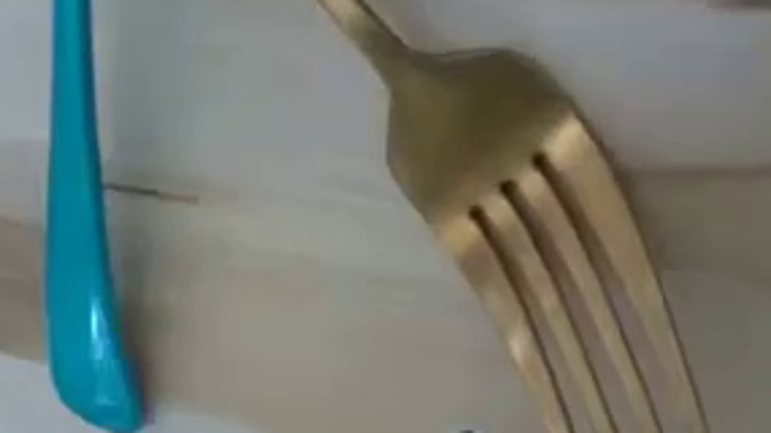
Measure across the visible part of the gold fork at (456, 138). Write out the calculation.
True span ≈ 2.6 cm
Edges: (394, 175), (553, 82)
Apparent span = sqrt((553 - 394)^2 + (175 - 82)^2) = 184 px
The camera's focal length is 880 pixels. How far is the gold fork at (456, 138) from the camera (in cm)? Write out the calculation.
Distance = focal length * true span / apparent span = 880 * 2.6 / 184 = 12.4 cm
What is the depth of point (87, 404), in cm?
16.0
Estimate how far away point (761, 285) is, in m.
0.11
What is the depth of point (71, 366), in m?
0.16
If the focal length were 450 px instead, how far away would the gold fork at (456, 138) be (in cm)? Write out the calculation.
Distance = focal length * true span / apparent span = 450 * 2.6 / 184 = 6.4 cm
